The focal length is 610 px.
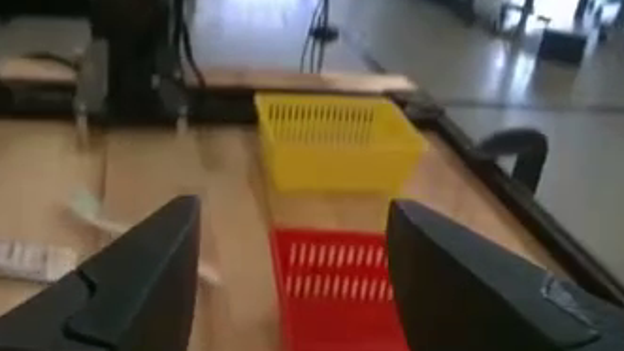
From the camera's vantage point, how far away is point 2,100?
61.0cm

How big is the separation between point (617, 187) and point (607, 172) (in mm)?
131

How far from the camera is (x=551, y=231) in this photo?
0.575 m

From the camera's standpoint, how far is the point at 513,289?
0.244 feet

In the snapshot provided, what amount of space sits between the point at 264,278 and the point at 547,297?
1.348ft

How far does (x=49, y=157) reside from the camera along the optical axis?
56.9cm

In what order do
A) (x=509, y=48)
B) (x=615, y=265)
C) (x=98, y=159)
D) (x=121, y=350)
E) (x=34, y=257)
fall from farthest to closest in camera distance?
(x=509, y=48) > (x=615, y=265) > (x=98, y=159) > (x=34, y=257) > (x=121, y=350)

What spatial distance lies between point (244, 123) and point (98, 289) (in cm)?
63.6

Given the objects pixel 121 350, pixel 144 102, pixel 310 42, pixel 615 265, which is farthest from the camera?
pixel 615 265

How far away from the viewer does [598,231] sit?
233.4 cm

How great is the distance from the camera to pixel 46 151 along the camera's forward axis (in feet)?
1.883

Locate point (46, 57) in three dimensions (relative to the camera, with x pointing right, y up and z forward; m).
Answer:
(-0.350, 0.154, 0.761)

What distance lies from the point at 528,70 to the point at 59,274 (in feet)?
12.437

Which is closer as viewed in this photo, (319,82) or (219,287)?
(219,287)

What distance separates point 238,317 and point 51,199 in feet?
0.668

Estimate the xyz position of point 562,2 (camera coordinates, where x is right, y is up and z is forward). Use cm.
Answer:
(178.7, 124.8, 448.2)

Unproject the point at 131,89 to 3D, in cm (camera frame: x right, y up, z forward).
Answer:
(-19.5, 9.2, 63.6)

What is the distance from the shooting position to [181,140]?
639mm

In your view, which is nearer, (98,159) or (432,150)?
(98,159)

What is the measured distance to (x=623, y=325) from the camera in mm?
67

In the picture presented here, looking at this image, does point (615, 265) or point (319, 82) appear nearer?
point (319, 82)

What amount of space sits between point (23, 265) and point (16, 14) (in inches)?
23.79

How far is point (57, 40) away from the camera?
0.912 metres
